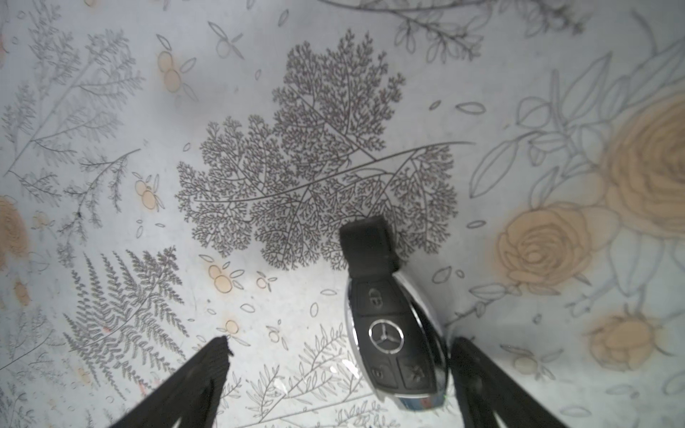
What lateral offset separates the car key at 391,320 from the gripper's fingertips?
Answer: 2 cm right
